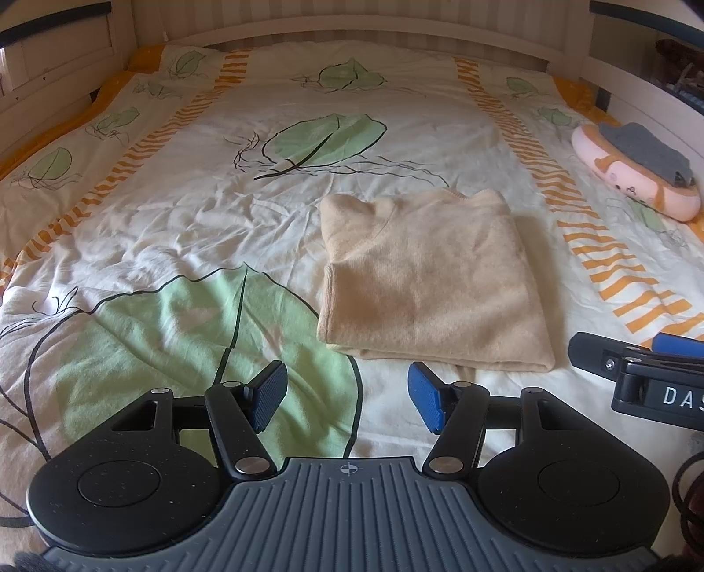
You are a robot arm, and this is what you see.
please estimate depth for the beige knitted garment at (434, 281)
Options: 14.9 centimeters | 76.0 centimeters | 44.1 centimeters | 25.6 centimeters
25.6 centimeters
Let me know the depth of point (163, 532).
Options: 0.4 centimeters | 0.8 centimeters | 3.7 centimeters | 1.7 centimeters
3.7 centimeters
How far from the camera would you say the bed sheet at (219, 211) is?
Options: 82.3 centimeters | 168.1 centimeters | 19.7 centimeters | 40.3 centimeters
40.3 centimeters
